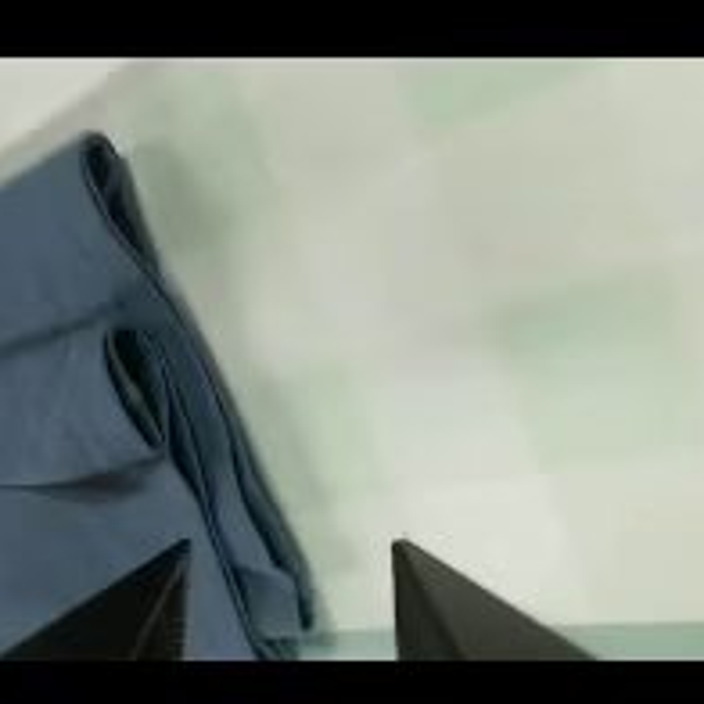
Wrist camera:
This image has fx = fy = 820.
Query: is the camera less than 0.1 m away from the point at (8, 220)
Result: nope
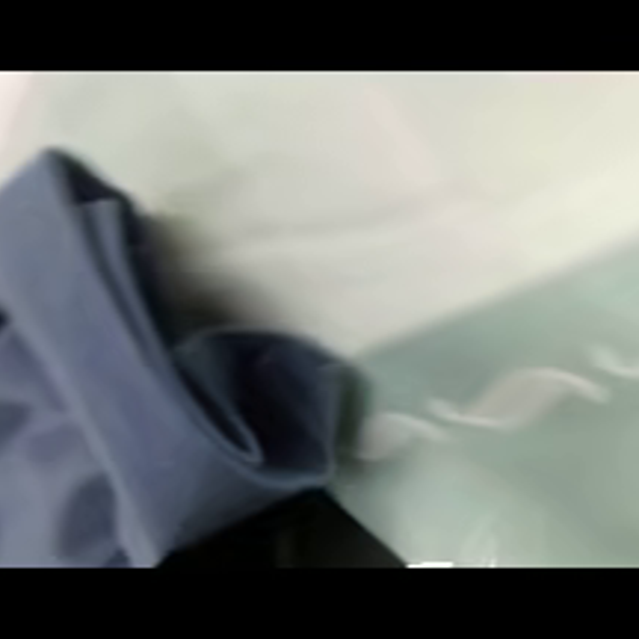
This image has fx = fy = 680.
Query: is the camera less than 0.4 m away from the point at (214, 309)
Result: yep
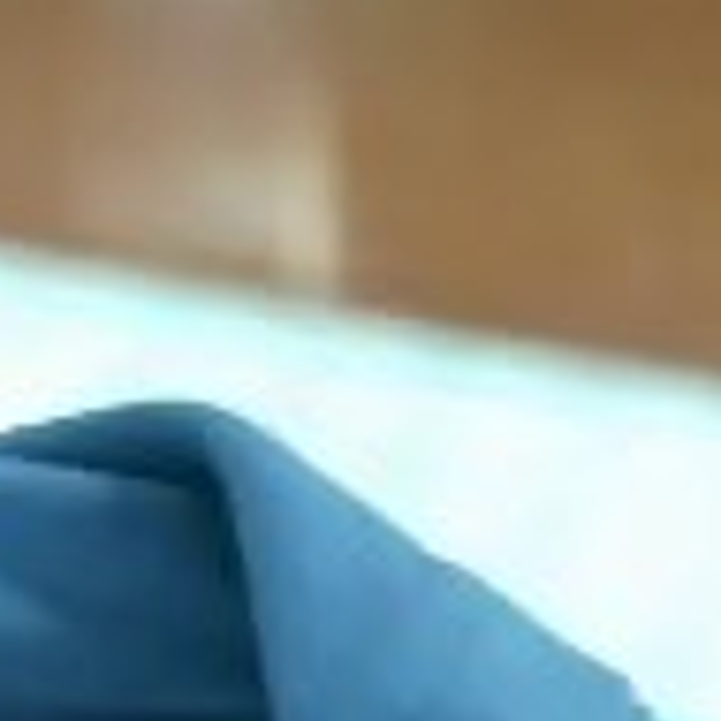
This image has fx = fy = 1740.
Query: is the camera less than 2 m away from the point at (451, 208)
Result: yep
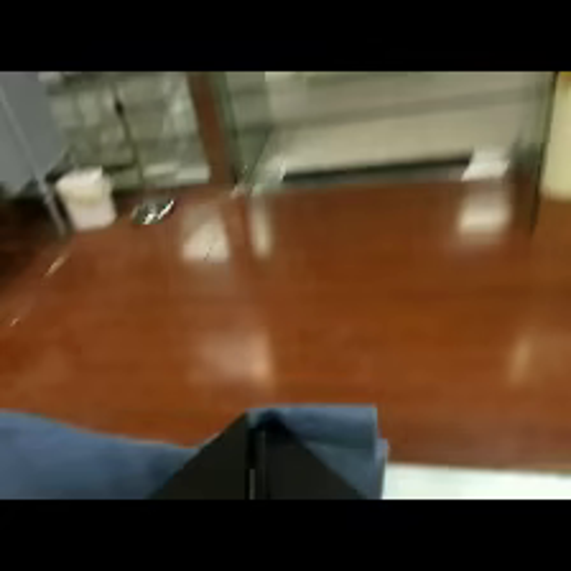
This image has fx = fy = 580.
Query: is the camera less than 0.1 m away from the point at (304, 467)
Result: nope
